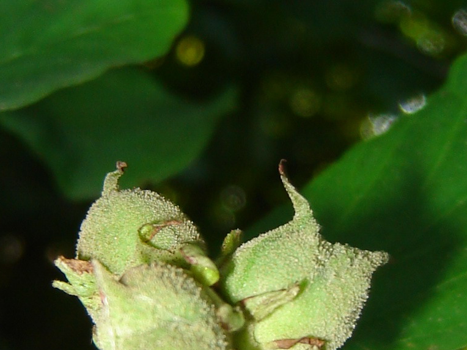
Q1. Distance of the large green leaf seen at (9, 32) from the lens? A rough figure will do. Tell me briefly.
A1. The depth is 6 inches.

Q2. Farther one, point (67, 24) or the green fuzzy seed capsule seen at (203, 316)? Tell me briefly.
A2. Point (67, 24) is more distant.

Q3. What's the 3D distance the large green leaf seen at (9, 32) to point (167, 242)? A rough figure will do. Tell me briefly.
A3. The distance is about 2 inches.

Q4. From where the camera is, is point (463, 278) the more distant one compared to point (167, 242)? True or false?
A4. True.

Q5. For this image, determine the depth of point (40, 49). A rough figure will do. Tell me briefly.
A5. Roughly 6 inches from the viewpoint.

Q6. How far is point (67, 24) away from point (463, 278)? A rough figure will do. Tell me briefly.
A6. Somewhere around 2 inches.

